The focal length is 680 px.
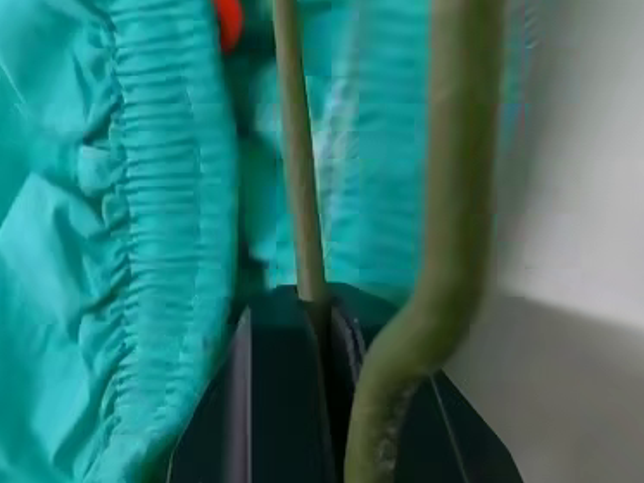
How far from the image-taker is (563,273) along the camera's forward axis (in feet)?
0.346

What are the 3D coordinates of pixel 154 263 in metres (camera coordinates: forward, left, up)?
(0.107, 0.027, -0.004)

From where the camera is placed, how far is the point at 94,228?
0.111m

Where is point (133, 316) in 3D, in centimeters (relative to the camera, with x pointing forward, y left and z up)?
(10.8, 3.0, -1.2)

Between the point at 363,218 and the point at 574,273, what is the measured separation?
32mm

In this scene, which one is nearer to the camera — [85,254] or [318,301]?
[318,301]

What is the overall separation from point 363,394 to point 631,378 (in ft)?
0.178

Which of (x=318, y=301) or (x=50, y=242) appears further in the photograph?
(x=50, y=242)

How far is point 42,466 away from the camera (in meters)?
0.114

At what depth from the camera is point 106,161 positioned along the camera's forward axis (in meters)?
0.108

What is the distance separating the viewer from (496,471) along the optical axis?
0.208ft

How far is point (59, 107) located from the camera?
0.367 ft

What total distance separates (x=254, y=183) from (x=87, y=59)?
34 millimetres

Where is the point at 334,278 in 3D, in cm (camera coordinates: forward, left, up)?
(9.7, -0.2, -0.5)

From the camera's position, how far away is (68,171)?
114 mm

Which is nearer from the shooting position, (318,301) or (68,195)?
(318,301)

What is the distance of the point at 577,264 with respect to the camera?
0.343ft

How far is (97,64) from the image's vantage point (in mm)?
107

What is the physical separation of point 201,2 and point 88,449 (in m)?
0.074

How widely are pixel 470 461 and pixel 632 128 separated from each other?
6.1 centimetres

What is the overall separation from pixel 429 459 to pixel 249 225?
0.179 feet
